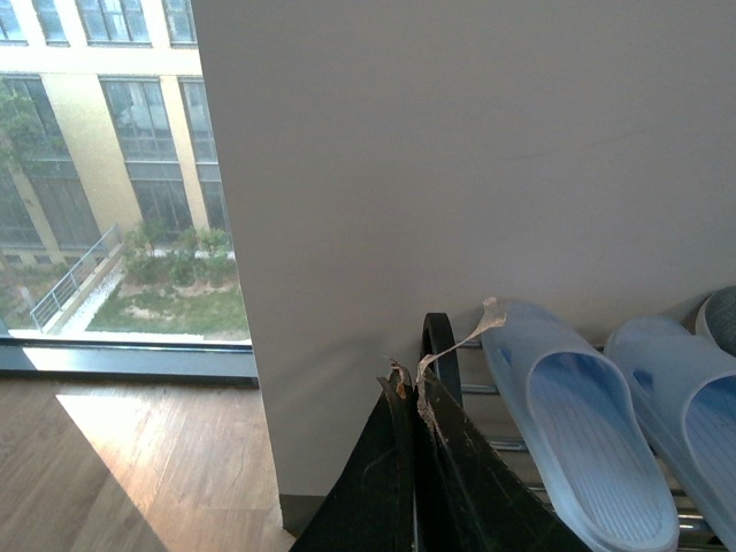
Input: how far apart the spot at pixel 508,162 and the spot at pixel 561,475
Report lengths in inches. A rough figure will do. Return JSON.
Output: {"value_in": 10}
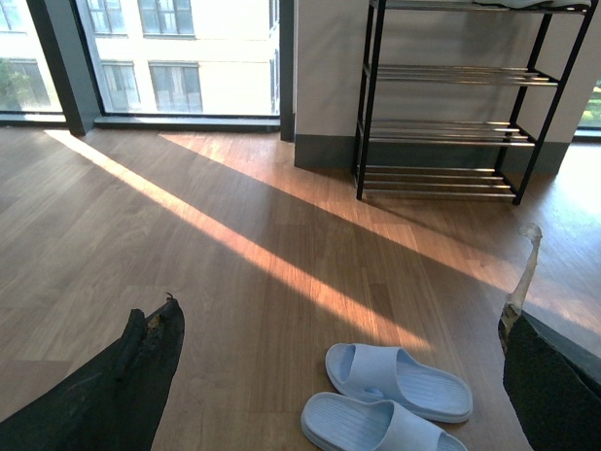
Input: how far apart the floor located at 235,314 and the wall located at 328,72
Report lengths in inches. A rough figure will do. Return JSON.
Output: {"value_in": 31}
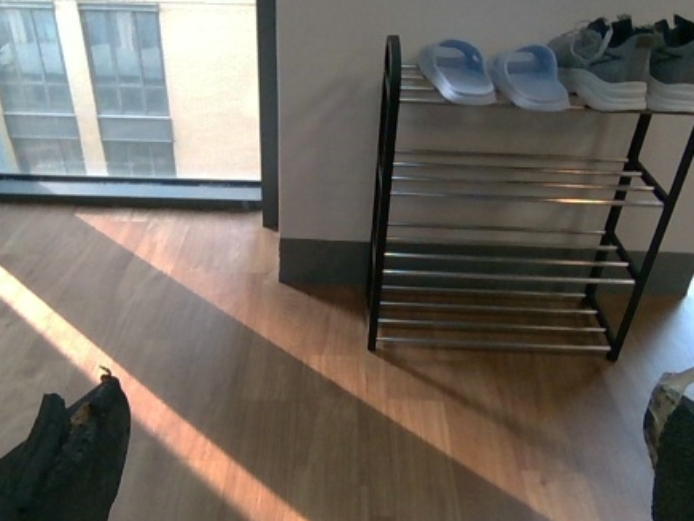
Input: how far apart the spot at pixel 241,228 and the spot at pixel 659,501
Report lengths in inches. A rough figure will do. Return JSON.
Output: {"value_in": 59}
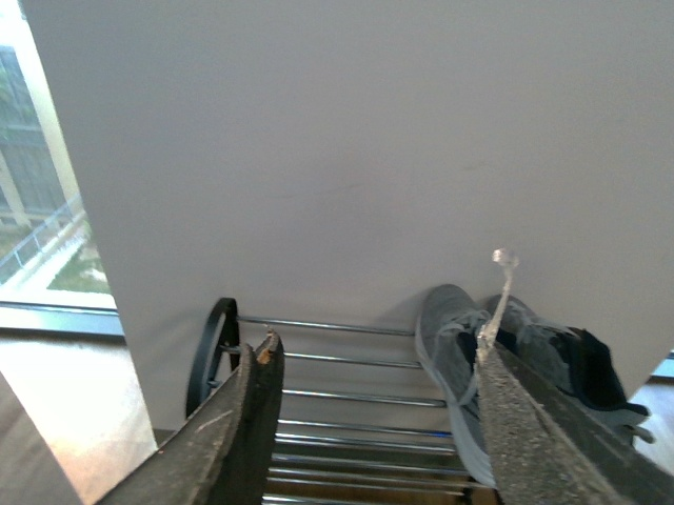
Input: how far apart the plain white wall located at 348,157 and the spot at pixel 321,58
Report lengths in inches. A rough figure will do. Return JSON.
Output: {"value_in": 4}
